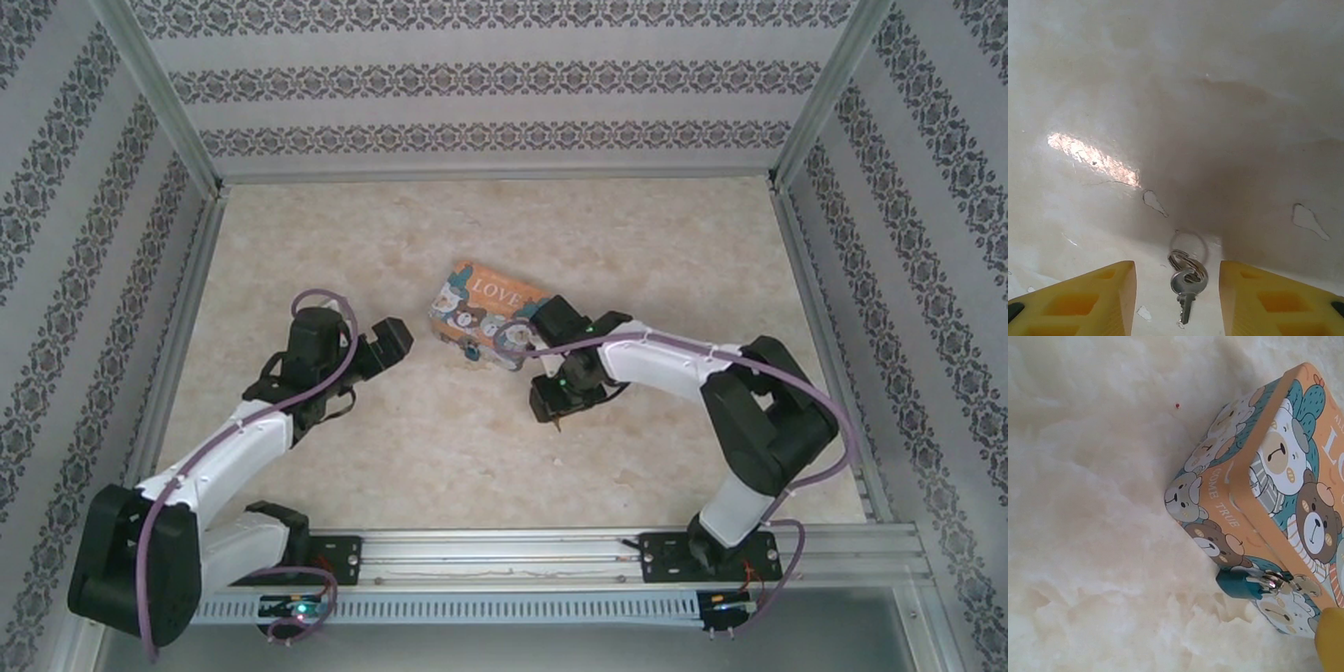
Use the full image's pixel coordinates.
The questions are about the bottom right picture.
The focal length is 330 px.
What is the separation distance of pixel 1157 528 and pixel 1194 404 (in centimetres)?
10.7

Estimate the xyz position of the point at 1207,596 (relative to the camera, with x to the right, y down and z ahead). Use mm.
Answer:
(22, 66, 240)

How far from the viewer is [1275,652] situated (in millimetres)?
279

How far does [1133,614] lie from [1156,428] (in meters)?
0.124

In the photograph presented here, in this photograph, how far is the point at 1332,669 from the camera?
9.1 cm

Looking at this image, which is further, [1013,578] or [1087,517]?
[1087,517]

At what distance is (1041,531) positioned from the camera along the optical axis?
0.558 feet

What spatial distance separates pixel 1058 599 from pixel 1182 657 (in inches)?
3.77

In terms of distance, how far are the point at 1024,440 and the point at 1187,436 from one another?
0.396ft

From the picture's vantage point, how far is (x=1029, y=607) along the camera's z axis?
6.32 inches

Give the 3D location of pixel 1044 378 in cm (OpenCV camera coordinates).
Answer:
(-7.5, -7.2, 18.4)

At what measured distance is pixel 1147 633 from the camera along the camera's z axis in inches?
8.00

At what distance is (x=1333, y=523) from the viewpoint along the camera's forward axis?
0.221m

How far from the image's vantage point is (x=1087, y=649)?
17.7cm

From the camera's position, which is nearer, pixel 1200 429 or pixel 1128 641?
pixel 1128 641

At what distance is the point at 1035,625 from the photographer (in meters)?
0.161

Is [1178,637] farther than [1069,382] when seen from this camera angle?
Yes
